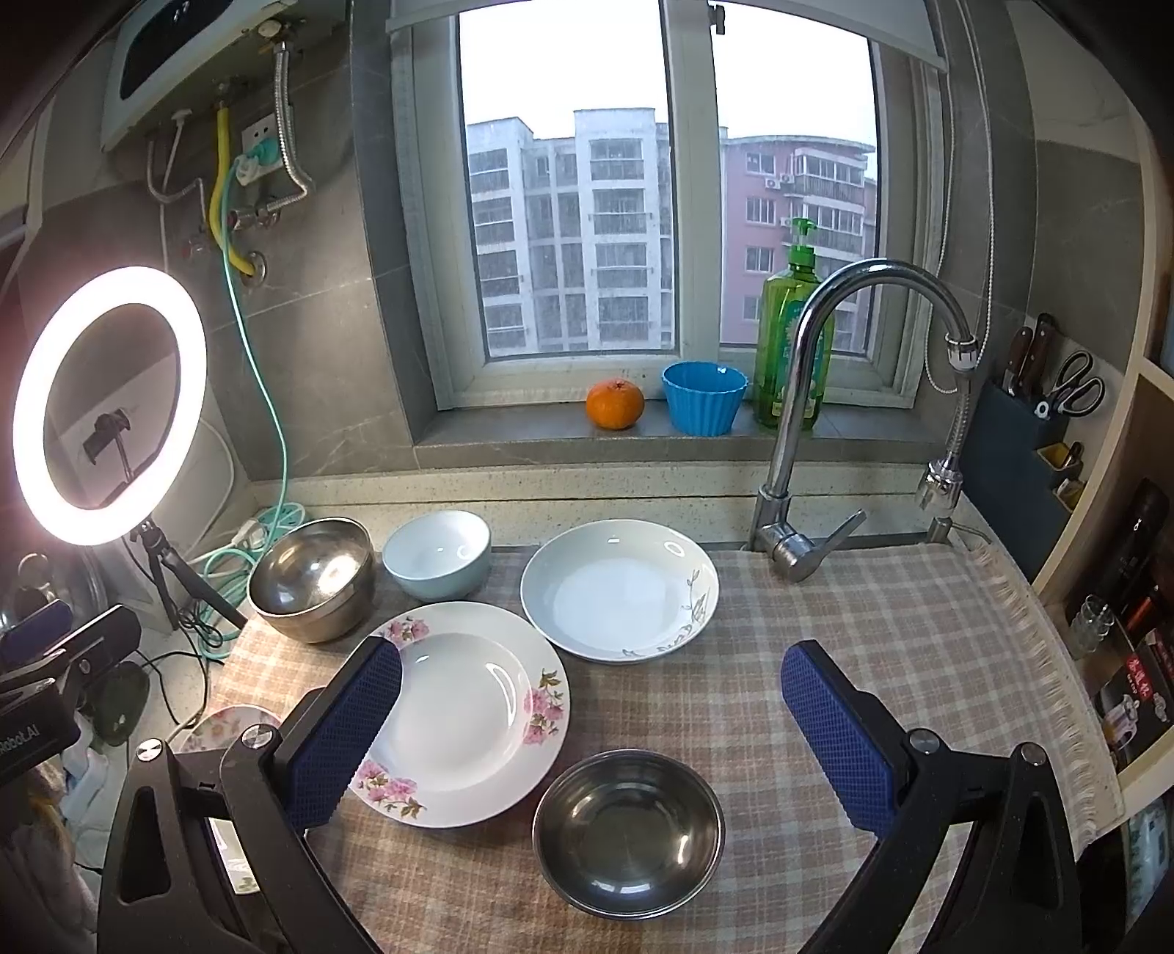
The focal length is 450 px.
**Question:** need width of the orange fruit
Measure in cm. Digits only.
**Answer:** 7.7

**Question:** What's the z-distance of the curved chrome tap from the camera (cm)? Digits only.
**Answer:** 35.8

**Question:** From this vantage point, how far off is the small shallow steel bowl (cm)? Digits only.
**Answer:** 24.1

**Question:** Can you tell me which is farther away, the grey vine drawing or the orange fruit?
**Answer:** orange fruit

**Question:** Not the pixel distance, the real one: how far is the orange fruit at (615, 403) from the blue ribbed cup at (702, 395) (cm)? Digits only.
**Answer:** 11.0

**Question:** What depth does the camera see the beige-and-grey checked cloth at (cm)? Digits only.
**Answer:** 39.7

